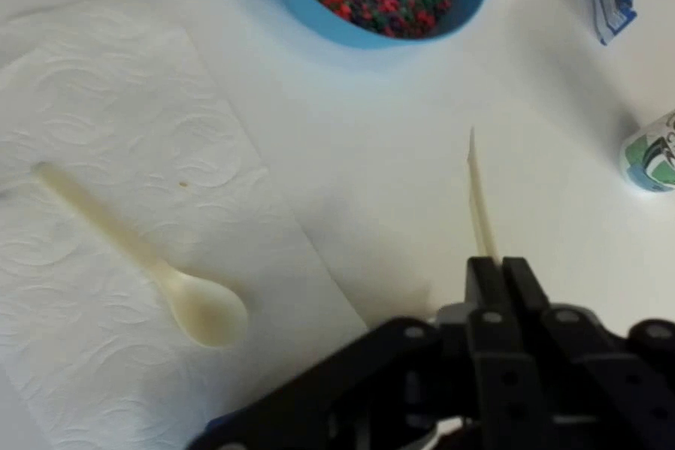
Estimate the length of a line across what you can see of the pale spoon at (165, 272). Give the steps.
Actual span ≈ 15.0 cm
Edge pixels: (42, 161), (239, 339)
Apparent span = sqrt((239 - 42)^2 + (339 - 161)^2) = 266 px
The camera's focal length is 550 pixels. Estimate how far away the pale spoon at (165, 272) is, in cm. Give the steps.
Distance = focal length * actual span / apparent span = 550 * 15.0 / 266 = 31.0 cm
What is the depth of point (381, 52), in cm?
42.6
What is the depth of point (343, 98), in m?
0.405
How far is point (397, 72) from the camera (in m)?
0.429
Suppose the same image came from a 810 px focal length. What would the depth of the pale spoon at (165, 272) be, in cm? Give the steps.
Distance = focal length * actual span / apparent span = 810 * 15.0 / 266 = 45.7 cm
